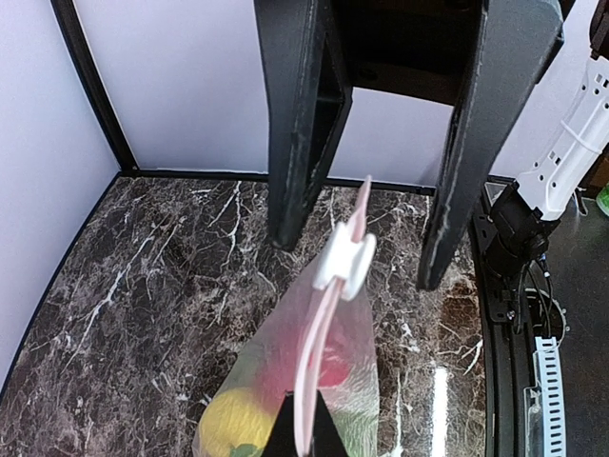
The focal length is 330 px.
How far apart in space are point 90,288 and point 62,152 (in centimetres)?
27.2

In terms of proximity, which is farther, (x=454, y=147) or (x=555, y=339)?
(x=555, y=339)

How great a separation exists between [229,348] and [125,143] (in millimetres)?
536

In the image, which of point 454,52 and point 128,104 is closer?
point 454,52

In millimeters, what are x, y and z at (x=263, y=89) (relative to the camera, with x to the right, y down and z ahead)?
(-58, -244, 528)

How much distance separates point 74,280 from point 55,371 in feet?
0.549

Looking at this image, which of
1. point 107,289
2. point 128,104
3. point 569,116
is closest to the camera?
point 569,116

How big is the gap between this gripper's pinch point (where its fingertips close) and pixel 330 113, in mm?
98

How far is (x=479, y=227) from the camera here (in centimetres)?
48.4

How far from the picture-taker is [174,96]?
56.1 cm

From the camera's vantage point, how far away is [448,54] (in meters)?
0.092

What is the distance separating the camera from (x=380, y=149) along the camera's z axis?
0.586 meters

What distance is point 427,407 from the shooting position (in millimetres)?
330

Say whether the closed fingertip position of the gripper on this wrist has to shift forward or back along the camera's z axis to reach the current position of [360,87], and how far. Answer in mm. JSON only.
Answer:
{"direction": "forward", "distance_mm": 27}

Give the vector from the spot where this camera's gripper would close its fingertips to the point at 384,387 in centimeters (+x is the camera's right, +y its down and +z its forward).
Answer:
(10.4, 13.5, 26.1)

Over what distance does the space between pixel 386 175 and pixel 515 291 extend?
33.5 cm

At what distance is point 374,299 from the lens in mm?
430

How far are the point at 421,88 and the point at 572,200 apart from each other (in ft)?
2.178

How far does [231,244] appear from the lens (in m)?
0.507

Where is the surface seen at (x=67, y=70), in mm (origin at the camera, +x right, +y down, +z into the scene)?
(-446, -309, 473)

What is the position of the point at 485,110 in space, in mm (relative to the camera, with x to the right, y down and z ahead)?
(42, -26, 60)

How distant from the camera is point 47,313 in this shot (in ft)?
1.427

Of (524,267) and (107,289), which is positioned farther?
(107,289)

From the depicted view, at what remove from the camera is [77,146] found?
544mm

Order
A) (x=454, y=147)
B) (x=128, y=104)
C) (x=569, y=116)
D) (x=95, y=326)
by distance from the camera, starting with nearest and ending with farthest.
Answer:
(x=454, y=147) → (x=569, y=116) → (x=95, y=326) → (x=128, y=104)

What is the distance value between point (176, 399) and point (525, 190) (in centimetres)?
49.7

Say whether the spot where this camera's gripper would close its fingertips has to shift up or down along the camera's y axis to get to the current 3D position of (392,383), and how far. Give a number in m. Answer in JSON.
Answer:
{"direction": "down", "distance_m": 0.131}
